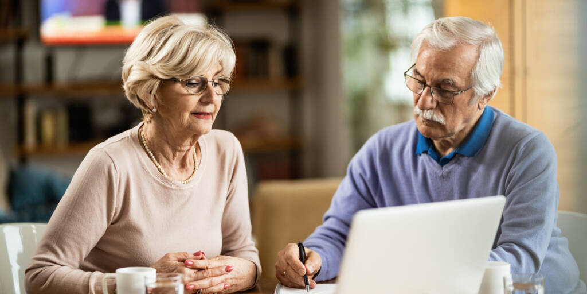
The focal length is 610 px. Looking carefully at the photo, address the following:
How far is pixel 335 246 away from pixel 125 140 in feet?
1.99

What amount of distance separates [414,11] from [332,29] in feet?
2.00

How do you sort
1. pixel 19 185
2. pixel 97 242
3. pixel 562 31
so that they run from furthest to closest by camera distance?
pixel 19 185 > pixel 562 31 > pixel 97 242

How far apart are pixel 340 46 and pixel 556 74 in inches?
84.8

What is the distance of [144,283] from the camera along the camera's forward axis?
1.12 m

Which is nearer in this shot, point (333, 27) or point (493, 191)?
point (493, 191)

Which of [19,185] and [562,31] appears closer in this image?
[562,31]

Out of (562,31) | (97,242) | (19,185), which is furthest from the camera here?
(19,185)

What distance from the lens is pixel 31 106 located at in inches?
181

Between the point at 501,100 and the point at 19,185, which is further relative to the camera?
the point at 19,185

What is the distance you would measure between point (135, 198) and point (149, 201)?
0.04 meters

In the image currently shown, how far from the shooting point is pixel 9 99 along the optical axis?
15.7ft

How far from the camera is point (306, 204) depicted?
2484 mm

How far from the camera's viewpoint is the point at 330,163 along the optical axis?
4.73 m

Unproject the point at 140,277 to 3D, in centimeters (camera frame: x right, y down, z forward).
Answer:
(-28, 24, 111)

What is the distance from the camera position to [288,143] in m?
4.81

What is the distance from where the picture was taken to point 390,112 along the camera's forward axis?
4527mm

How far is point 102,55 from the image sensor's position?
4.91 metres

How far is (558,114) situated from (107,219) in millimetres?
1803

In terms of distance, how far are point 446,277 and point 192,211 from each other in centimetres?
68

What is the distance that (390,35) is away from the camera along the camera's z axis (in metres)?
4.52

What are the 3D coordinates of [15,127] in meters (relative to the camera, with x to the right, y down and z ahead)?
(-2.19, -0.16, 4.82)

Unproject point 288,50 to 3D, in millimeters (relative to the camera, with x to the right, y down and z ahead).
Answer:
(-38, -761, 4809)
